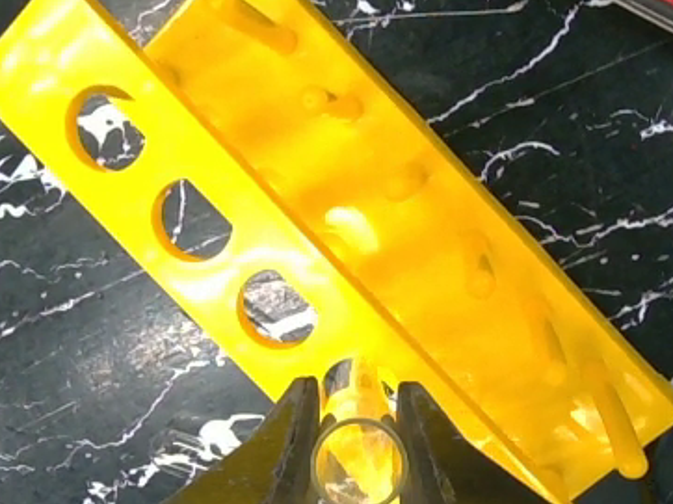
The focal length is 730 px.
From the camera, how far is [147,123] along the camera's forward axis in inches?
7.46

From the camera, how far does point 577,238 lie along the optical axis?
271 millimetres

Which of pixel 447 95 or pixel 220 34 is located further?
pixel 447 95

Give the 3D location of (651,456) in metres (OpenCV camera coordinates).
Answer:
(0.125, 0.081, 0.277)

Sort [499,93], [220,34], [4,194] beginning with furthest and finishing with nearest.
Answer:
[4,194], [499,93], [220,34]

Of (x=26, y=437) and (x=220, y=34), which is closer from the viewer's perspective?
(x=220, y=34)

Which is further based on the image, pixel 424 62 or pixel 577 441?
pixel 424 62

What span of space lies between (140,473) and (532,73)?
0.222 meters

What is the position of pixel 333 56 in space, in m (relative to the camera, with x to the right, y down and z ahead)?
(-0.001, -0.064, 0.245)

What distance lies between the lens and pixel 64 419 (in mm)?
302

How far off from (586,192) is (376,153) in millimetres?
84

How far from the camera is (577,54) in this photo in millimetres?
263

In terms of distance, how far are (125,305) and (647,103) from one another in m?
0.213

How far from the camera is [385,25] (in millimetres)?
269

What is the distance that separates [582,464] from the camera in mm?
227

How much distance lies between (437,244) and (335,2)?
98mm

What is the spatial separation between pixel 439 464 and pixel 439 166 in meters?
0.159

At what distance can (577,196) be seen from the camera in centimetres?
26.9

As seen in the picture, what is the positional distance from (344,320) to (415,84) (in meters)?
0.116

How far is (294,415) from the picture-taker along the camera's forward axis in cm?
12.1

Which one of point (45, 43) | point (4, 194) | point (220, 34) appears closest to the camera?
point (45, 43)

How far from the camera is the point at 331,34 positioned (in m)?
0.248

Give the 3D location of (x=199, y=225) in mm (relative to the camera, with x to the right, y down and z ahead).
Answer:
(-53, -10, 285)
